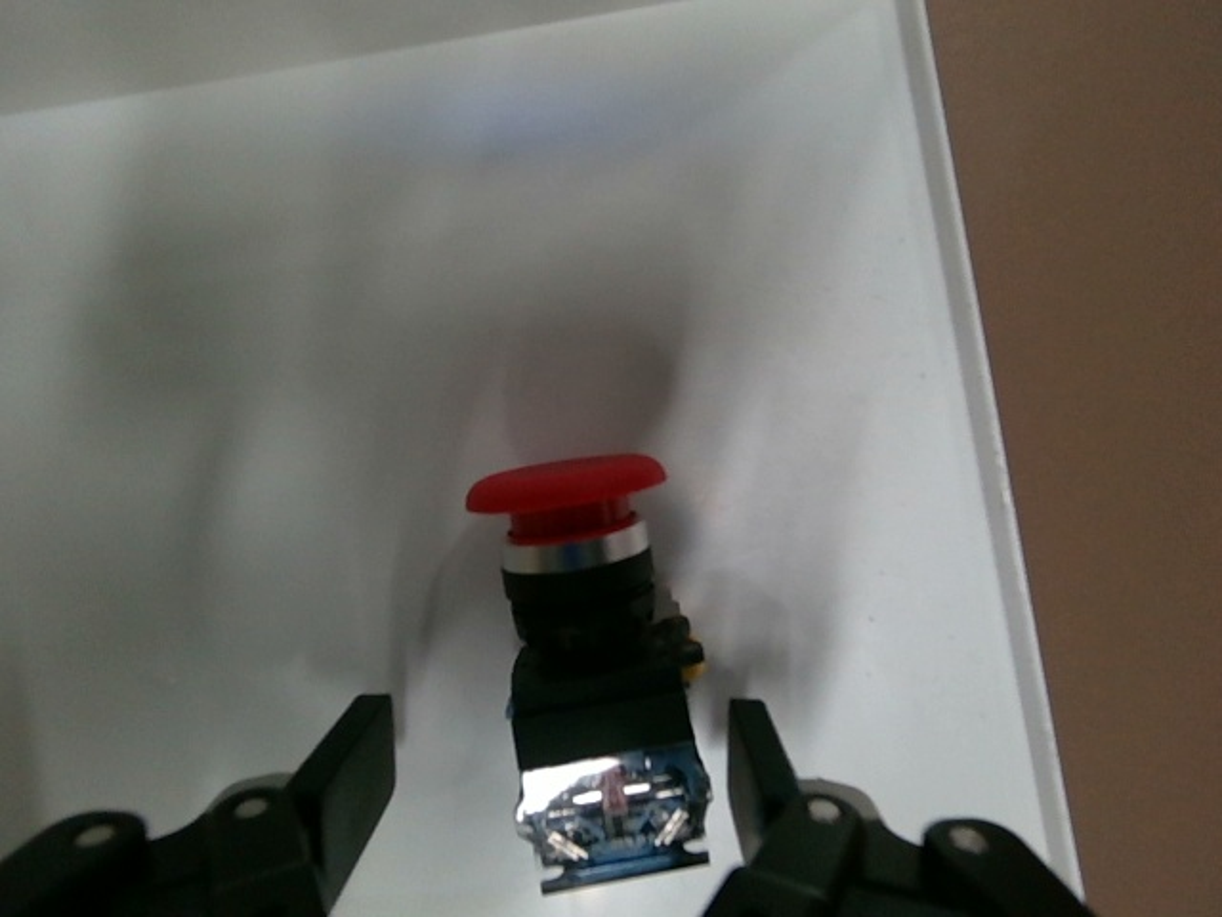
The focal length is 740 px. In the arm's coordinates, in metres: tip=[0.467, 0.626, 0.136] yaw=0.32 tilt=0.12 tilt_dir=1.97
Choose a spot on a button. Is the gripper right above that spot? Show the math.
Button: at (583, 652)
Spot straight below the gripper: (567, 730)
Error right in the picture ≈ 0.005 m
Error up in the picture ≈ 0.025 m
Picture right, in the arm's axes = (cos(yaw), sin(yaw)) = (cos(0.32), sin(0.32)) = (0.949, 0.315)
Picture up, in the arm's axes = (-sin(yaw), cos(yaw)) = (-0.315, 0.949)
Move = error right × picture right + error up × picture up = 0.005 × (0.949, 0.315) + 0.025 × (-0.315, 0.949) = (-0.003, 0.025) m
Target = tip + move = (0.467, 0.626) + (-0.003, 0.025) = (0.464, 0.651) m
Distance to move = √((-0.003)² + 0.025²) = 0.025 m
Lined up (within 0.02 m)? 0.025 ≥ 0.02, so no
